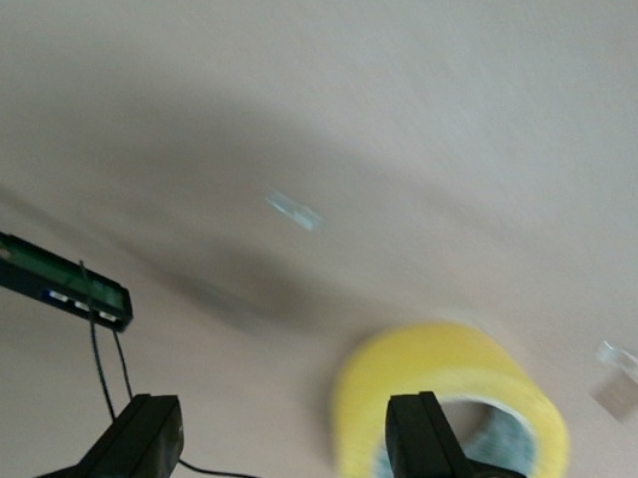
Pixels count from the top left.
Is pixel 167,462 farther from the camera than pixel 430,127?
no
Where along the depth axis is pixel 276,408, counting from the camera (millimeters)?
Approximately 272 millimeters.
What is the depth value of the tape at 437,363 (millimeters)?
Roughly 231 millimeters.
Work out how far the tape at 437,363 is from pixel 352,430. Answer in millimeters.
Around 55 millimeters.
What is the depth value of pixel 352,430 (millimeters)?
Approximately 233 millimeters.
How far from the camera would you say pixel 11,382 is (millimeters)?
I'd estimate 259 millimeters.
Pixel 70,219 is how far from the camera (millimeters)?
It's 236 millimeters away.
